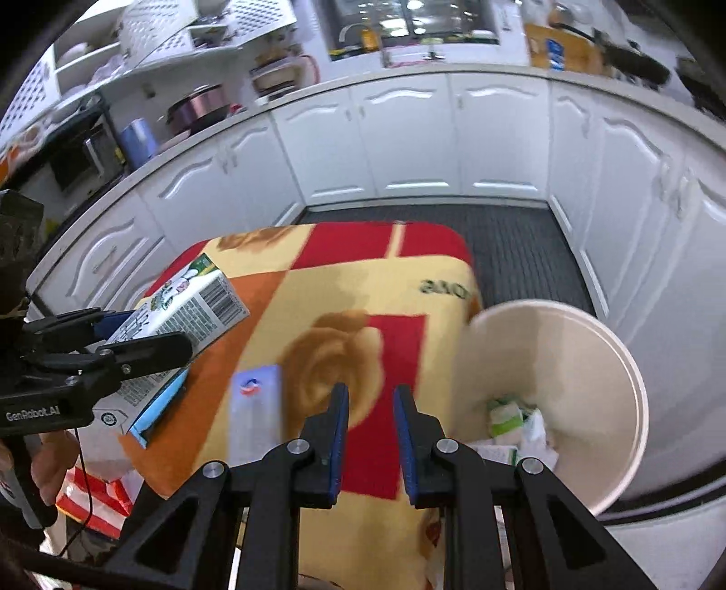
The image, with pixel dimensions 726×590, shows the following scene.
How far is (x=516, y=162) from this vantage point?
1.044m

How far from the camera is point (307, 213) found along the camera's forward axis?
1.612 meters

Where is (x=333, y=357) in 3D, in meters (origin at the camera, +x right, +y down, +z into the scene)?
(-0.028, 0.030, 0.243)

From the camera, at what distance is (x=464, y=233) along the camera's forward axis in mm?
1167

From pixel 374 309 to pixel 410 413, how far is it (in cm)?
17.8

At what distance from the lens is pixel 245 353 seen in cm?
27.1

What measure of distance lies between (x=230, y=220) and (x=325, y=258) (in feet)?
3.114

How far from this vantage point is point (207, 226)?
36.49 inches

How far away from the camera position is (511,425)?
39.7 cm

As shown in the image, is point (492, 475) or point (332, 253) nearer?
point (492, 475)

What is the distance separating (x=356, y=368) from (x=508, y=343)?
0.760 ft

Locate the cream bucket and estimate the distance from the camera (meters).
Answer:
(558, 363), 0.331 meters

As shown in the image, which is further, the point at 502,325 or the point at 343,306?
the point at 502,325

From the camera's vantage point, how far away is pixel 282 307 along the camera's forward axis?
0.988 ft

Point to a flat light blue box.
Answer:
(256, 408)

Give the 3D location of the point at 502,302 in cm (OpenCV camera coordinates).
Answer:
(47.0, -7.0, 87.9)

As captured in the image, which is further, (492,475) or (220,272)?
(220,272)

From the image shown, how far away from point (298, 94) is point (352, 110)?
0.967 feet

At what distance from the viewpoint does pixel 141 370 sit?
0.313 ft
